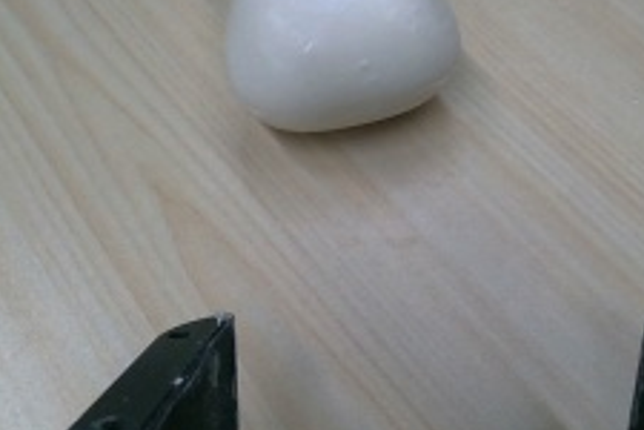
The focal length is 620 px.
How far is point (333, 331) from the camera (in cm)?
13.2
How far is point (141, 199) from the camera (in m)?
0.14
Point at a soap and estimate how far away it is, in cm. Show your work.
Location: (342, 41)
Edges: (224, 48), (459, 48)
Size in pixels = 459 - 224 = 235 px
True size ≈ 5.0 cm
Depth = focal length · true size / size in pixels = 620 · 5.0 / 235 = 13.2 cm
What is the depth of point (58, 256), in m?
0.14
